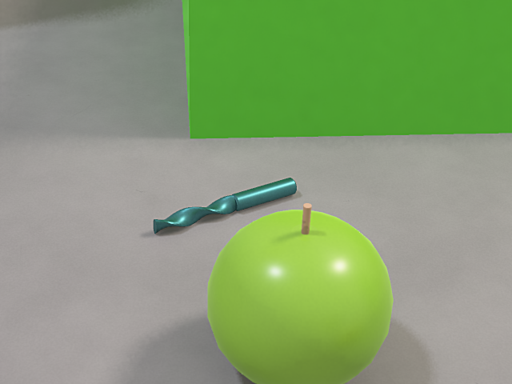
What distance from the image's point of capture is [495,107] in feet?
1.34

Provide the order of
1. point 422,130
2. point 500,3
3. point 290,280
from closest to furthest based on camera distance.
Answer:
point 290,280
point 500,3
point 422,130

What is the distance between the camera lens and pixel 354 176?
38.1 cm

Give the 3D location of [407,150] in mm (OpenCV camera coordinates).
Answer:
(74, -21, 402)

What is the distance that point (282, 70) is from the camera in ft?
1.27

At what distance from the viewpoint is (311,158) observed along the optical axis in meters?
0.39

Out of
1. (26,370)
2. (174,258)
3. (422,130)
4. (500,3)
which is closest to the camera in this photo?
(26,370)

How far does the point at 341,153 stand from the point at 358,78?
0.04 metres

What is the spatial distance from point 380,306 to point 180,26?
1.025 ft

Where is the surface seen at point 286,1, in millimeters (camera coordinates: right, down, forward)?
(13, -86, 368)

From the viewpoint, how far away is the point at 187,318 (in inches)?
11.77

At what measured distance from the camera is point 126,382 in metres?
0.27

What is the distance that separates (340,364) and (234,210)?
0.12 m

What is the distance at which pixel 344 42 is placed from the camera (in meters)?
0.38

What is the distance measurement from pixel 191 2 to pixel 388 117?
0.11m

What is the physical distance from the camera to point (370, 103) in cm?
40.2

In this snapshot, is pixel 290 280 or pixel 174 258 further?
pixel 174 258

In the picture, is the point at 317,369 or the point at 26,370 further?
the point at 26,370

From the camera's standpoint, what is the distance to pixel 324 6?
14.59 inches

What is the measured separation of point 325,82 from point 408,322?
5.44 inches

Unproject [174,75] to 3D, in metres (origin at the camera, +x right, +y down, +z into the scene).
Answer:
(-0.046, -0.065, 0.460)

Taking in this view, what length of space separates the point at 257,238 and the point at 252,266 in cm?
1.1

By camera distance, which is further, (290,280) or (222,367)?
(222,367)
